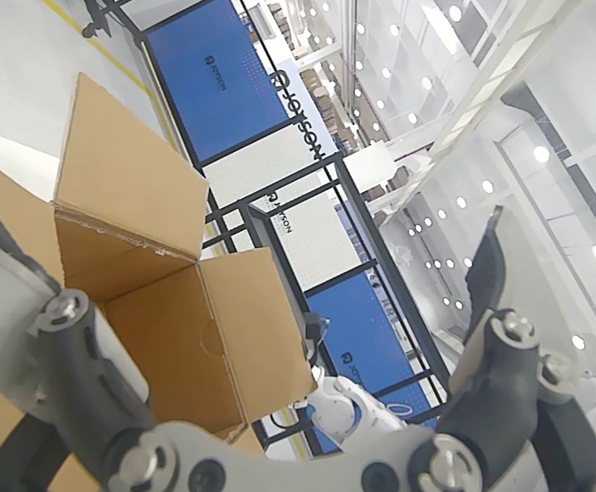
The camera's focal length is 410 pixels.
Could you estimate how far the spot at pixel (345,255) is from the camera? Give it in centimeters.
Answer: 342.6cm.
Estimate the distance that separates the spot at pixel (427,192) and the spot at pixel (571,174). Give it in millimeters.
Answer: 2027mm.
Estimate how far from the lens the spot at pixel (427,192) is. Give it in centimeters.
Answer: 659.0cm.
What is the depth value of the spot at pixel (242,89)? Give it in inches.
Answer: 139.3in.
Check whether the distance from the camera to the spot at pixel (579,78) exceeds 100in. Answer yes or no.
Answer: Yes.
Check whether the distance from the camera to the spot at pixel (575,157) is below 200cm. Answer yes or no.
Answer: No.
